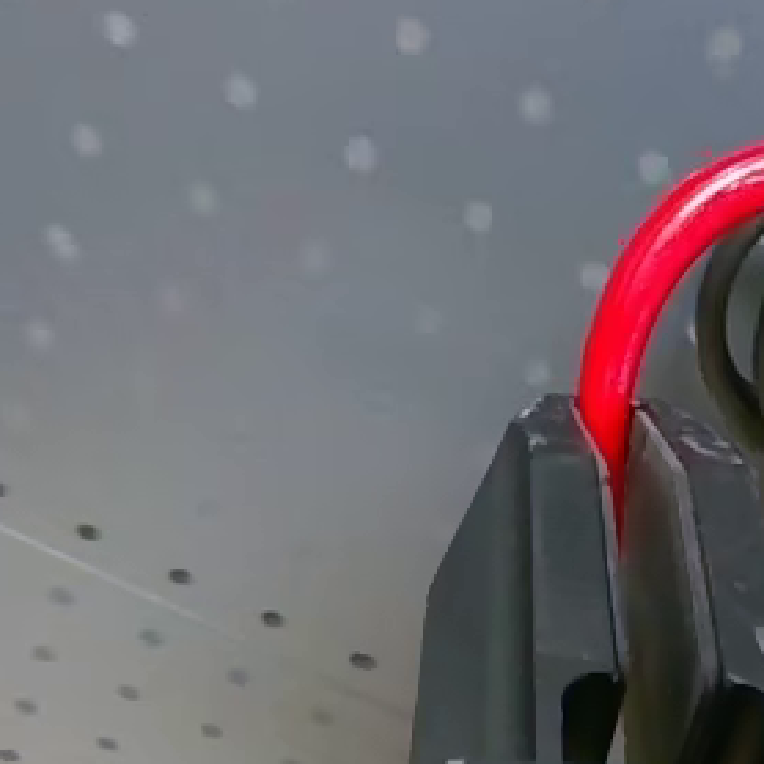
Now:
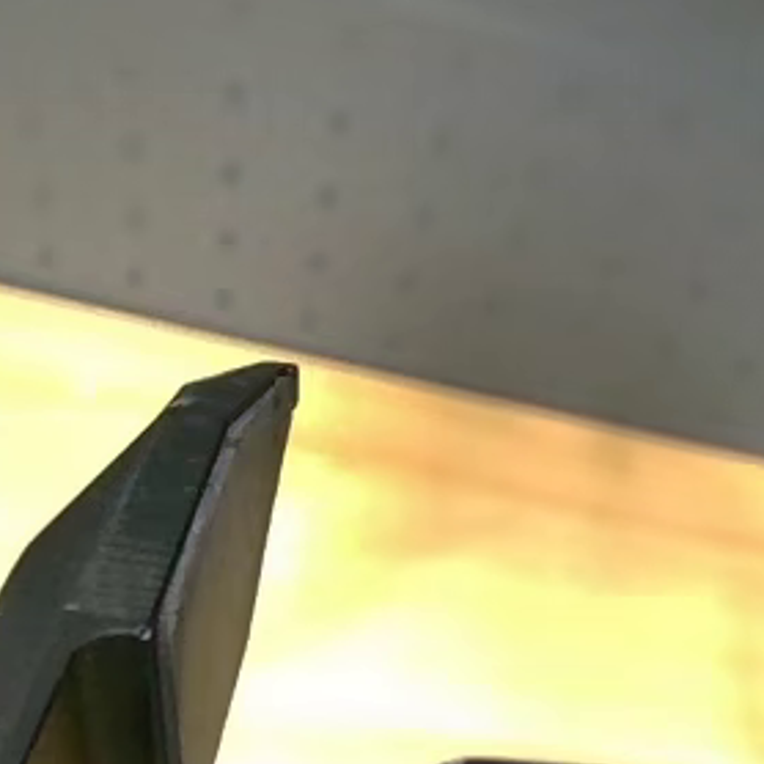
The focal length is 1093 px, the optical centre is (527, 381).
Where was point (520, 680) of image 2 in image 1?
out of view
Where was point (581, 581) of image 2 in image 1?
out of view
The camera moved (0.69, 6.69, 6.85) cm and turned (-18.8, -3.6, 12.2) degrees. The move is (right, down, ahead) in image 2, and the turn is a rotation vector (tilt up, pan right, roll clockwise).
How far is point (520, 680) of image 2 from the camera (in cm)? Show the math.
Same point in image 1: out of view, so can't triangulate
Depth: about 26.4 cm
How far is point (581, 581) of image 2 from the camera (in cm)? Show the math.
Same point in image 1: out of view, so can't triangulate
Depth: about 28.3 cm
